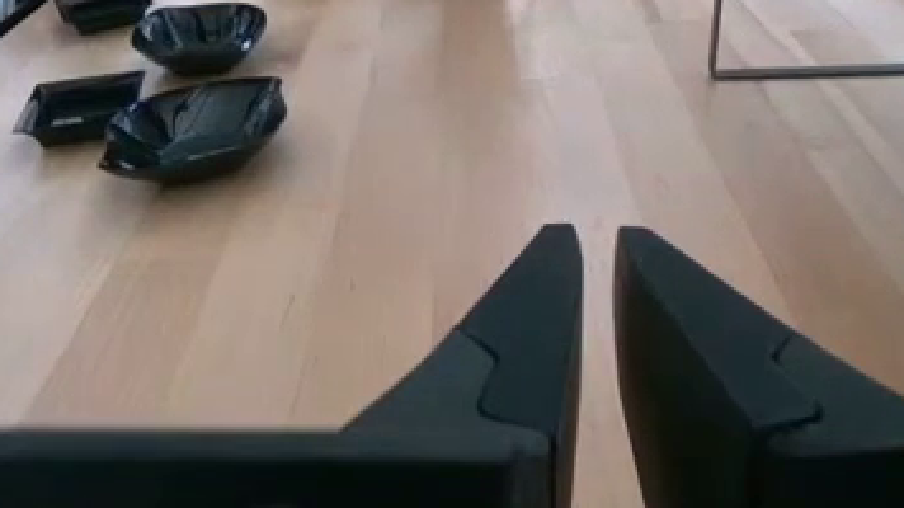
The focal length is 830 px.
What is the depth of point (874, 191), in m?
0.41
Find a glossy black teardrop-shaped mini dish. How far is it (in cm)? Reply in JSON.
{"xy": [191, 133], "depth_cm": 43.6}
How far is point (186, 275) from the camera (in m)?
0.37
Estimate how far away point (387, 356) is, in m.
0.32
